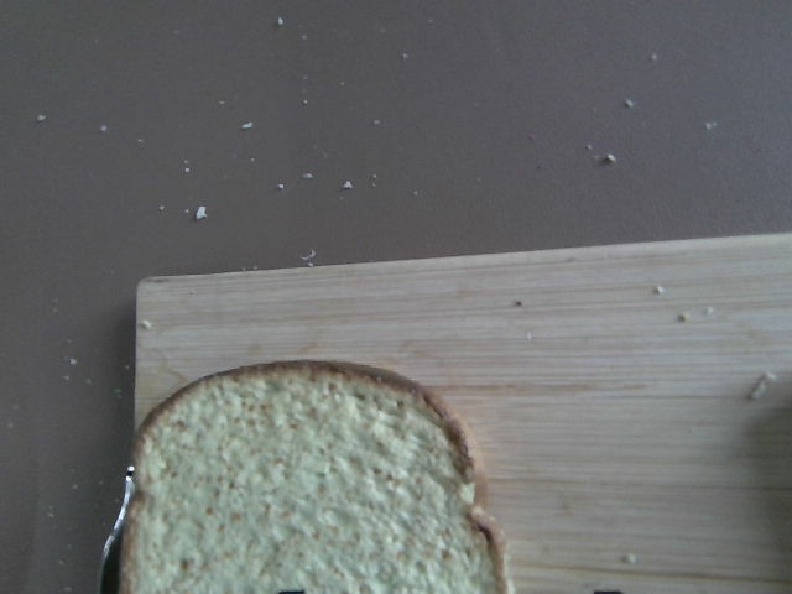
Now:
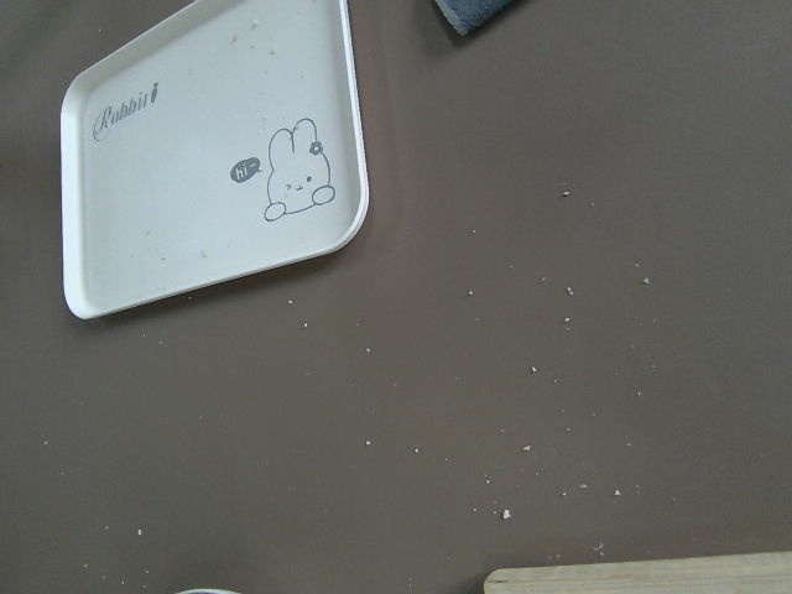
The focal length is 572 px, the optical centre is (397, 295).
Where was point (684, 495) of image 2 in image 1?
[428, 188]
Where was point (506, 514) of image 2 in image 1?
[201, 212]
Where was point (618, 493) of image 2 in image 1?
[348, 184]
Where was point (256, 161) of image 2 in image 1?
out of view
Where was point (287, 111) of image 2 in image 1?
out of view
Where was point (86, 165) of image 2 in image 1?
out of view
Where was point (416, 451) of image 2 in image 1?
[104, 129]
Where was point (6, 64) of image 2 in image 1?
out of view
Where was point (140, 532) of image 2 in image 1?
out of view
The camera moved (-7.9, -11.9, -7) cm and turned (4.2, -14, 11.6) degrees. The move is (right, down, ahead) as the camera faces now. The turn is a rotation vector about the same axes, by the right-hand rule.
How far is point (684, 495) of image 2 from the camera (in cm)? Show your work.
Same point in image 1: (428, 188)
Lens distortion: small
With the camera's turn undone = (428, 188) rotated by (-4.2, 14, -11.6) degrees = (552, 209)
Parallax in y = 209 − 495 = -286 px
Pixels from centre = 209 − 295 = -86 px
Depth = (focal length × move down − pixels from centre × move ahead) ÷ parallax = (572 × (-11.9) − (-86) × (-7)) ÷ (-286) = (-6806.8 − 602) ÷ (-286) = -7408.8 ÷ (-286) = 25.9 cm
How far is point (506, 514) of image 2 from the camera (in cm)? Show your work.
Same point in image 1: (201, 212)
Lens distortion: small
With the camera's turn undone = (201, 212) rotated by (-4.2, 14, -11.6) degrees = (340, 283)
Parallax in y = 283 − 514 = -231 px
Pixels from centre = 283 − 295 = -12 px
Depth = (focal length × move down − pixels from centre × move ahead) ÷ parallax = (572 × (-11.9) − (-12) × (-7)) ÷ (-231) = (-6806.8 − 84) ÷ (-231) = -6890.8 ÷ (-231) = 29.8 cm
